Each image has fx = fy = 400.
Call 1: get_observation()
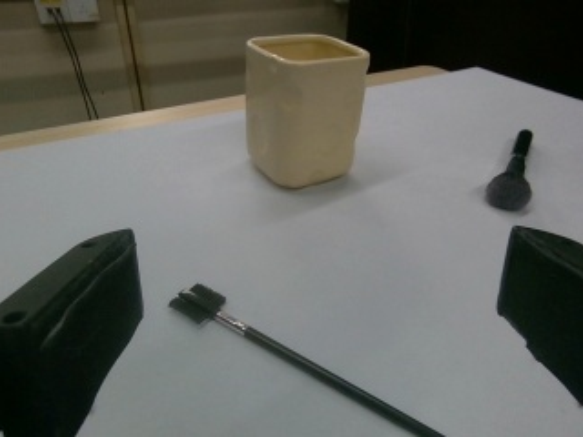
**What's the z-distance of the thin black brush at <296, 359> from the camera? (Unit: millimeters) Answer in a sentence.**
It's 206 millimetres away.

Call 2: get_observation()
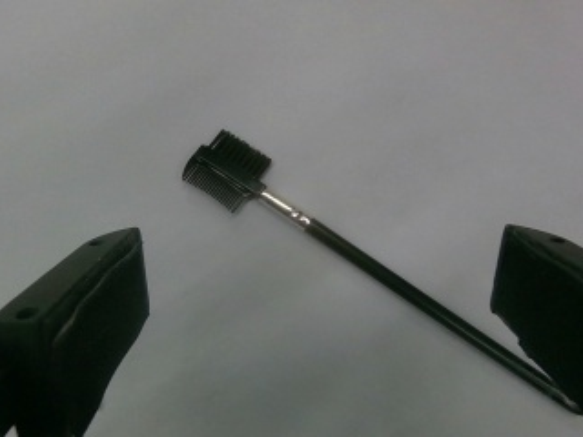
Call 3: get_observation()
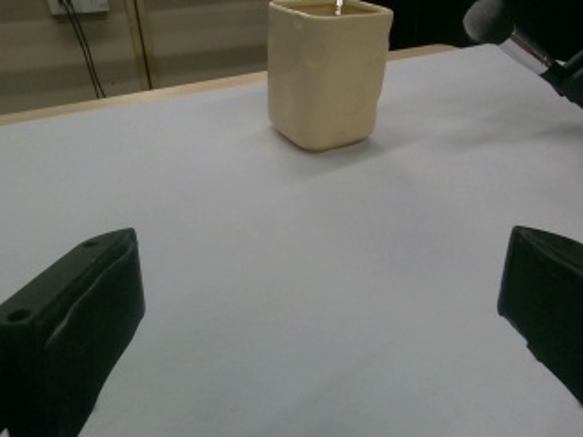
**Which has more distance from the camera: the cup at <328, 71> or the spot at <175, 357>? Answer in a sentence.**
The cup at <328, 71> sits farther back.

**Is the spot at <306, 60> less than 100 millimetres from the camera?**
no

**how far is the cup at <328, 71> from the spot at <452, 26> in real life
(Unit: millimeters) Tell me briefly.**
Around 1268 millimetres.

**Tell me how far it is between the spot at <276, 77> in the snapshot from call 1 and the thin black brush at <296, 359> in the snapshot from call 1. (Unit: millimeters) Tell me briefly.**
Straight line: 193 millimetres.

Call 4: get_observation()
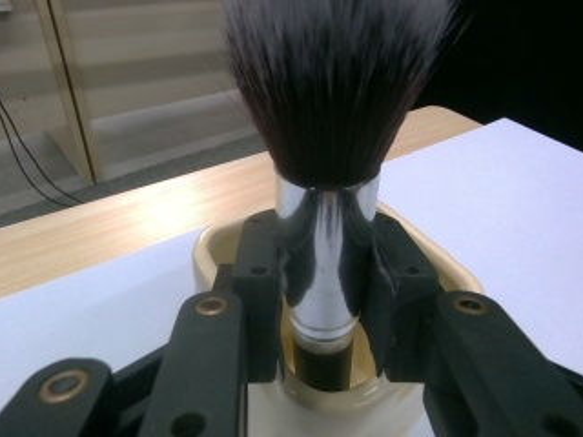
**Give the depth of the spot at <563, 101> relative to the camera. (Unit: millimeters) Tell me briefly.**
About 907 millimetres from the camera.

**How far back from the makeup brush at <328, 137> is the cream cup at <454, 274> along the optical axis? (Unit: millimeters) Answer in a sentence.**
It's 68 millimetres deeper.

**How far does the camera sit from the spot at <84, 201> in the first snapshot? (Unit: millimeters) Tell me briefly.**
About 313 millimetres from the camera.

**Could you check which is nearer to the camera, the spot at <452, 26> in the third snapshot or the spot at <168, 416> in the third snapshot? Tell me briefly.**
The spot at <168, 416> in the third snapshot.

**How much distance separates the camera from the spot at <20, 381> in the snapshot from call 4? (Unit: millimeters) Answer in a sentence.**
That's 196 millimetres.

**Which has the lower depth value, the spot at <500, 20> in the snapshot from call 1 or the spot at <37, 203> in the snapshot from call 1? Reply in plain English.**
The spot at <37, 203> in the snapshot from call 1, I think.

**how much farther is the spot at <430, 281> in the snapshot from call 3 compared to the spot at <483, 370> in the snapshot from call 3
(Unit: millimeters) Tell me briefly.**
45 millimetres, approximately.

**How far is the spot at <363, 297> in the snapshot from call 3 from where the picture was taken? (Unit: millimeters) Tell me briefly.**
213 millimetres or so.

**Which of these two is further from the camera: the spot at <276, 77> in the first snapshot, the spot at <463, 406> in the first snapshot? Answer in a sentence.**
The spot at <276, 77> in the first snapshot is the more distant one.

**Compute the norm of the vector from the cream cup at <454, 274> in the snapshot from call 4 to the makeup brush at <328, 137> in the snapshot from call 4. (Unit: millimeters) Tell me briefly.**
roughly 91 millimetres

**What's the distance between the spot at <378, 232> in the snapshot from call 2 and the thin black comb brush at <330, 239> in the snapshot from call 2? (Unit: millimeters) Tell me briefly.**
Best guess: 19 millimetres.

